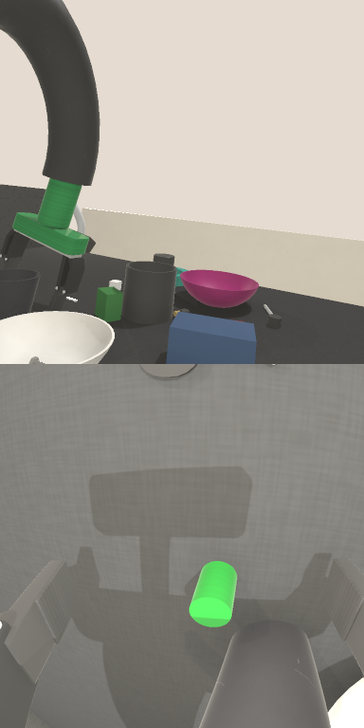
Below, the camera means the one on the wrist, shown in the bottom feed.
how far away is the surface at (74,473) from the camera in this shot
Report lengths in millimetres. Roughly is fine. Approximately 119 mm.
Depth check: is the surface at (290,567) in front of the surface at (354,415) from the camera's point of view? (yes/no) No
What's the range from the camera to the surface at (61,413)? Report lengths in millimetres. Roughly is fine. Depth: 104 mm.
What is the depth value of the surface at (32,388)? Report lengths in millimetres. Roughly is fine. Close to 99 mm.
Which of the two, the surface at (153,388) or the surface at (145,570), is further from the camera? The surface at (145,570) is deeper.
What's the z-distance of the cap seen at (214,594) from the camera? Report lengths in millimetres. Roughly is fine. 104 mm or so.
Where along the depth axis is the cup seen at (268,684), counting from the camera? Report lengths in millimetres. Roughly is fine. Roughly 97 mm from the viewpoint.
